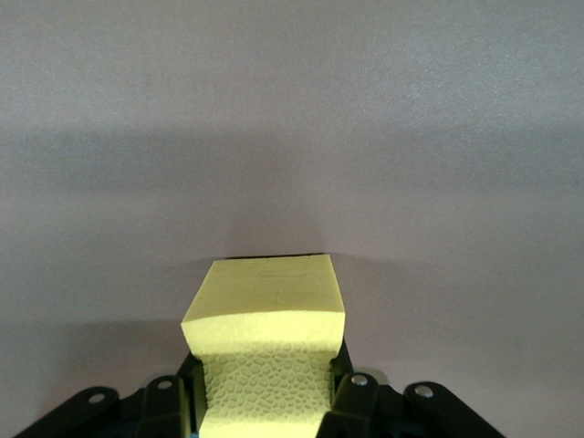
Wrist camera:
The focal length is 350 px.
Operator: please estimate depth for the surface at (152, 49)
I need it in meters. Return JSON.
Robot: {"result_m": 0.163}
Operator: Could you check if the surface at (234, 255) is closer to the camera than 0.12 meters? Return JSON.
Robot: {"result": false}
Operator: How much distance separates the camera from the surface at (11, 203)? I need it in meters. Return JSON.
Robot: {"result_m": 0.182}
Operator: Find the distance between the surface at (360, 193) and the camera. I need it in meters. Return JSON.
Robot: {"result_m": 0.180}
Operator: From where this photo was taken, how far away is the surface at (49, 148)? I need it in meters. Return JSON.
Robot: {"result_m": 0.175}
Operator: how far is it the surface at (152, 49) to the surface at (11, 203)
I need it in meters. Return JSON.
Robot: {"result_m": 0.110}
